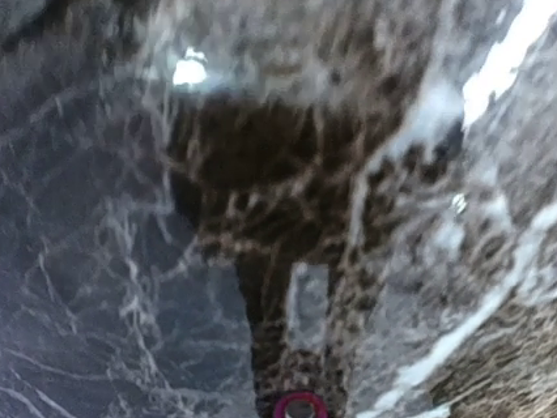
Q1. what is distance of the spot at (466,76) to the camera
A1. The camera is 47 millimetres from the spot at (466,76).

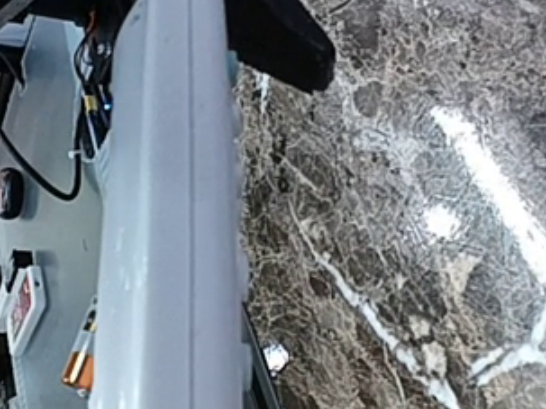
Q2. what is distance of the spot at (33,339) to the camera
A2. The camera is 649 millimetres from the spot at (33,339).

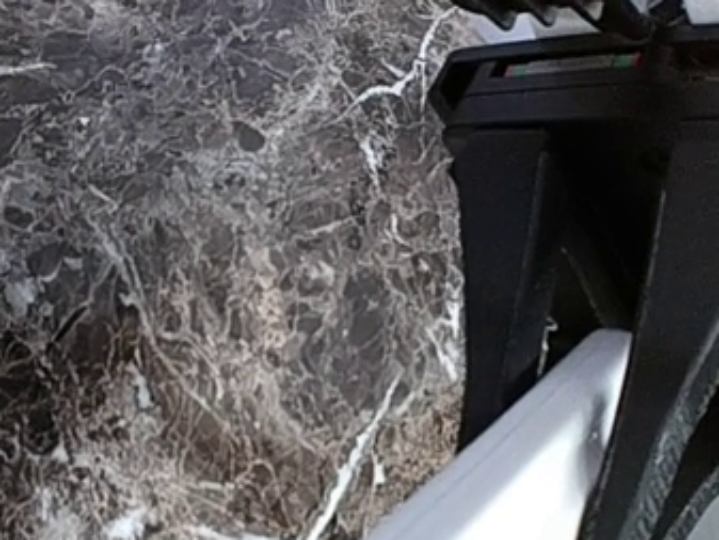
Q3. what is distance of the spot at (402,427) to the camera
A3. The camera is 310 millimetres from the spot at (402,427).

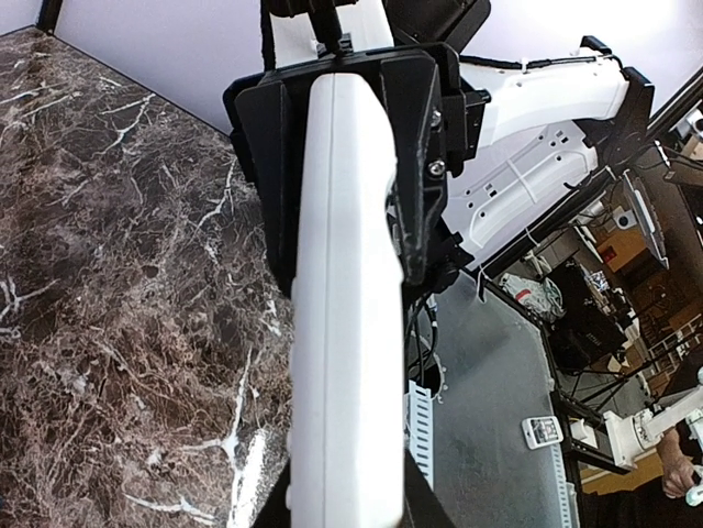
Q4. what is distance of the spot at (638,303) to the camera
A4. The camera is 3727 millimetres from the spot at (638,303).

